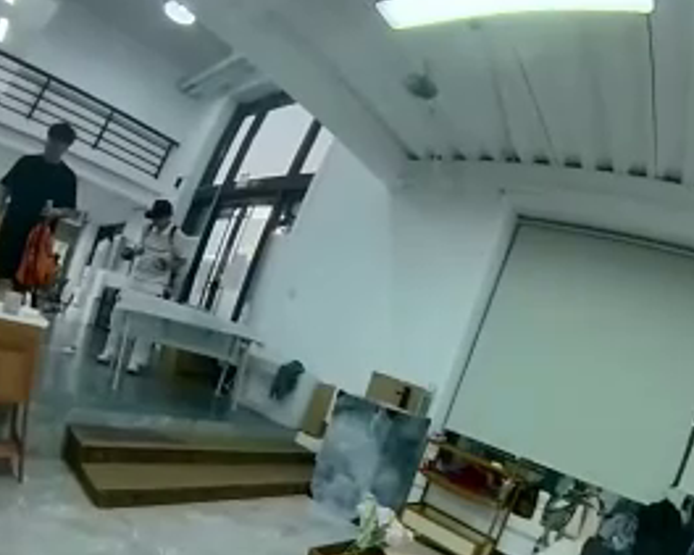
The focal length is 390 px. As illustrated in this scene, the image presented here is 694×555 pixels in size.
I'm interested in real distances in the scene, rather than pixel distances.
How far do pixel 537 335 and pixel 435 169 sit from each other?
159.3 cm

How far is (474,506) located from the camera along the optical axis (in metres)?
2.07

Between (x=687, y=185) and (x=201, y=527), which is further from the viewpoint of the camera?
(x=687, y=185)

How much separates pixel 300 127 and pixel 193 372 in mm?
3339

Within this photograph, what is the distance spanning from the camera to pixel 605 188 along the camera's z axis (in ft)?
7.66

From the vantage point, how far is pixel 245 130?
21.547 ft

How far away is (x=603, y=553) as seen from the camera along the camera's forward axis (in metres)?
1.45

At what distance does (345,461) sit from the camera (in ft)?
7.56

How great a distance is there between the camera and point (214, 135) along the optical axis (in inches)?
271.62

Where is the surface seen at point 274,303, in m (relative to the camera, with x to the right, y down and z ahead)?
(-0.702, 0.238, 4.059)

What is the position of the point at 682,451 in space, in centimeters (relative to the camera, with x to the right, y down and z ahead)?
(191.7, 86.1, 161.0)

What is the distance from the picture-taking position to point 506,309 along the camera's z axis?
2.69 metres

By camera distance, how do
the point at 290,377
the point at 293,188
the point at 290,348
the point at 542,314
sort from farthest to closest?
the point at 293,188, the point at 290,348, the point at 290,377, the point at 542,314

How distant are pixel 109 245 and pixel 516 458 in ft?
24.27

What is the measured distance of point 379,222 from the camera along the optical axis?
11.702ft

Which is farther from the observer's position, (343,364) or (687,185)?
(343,364)

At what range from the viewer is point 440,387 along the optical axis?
2593mm

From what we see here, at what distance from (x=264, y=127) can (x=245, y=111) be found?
896 mm

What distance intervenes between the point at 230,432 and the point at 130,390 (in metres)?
0.82

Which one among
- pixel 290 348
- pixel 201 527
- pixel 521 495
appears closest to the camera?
pixel 201 527

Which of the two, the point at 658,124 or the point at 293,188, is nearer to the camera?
the point at 658,124

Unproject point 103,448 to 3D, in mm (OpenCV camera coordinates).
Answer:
(-1301, 759, 1888)

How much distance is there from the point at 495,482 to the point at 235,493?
5.332 feet
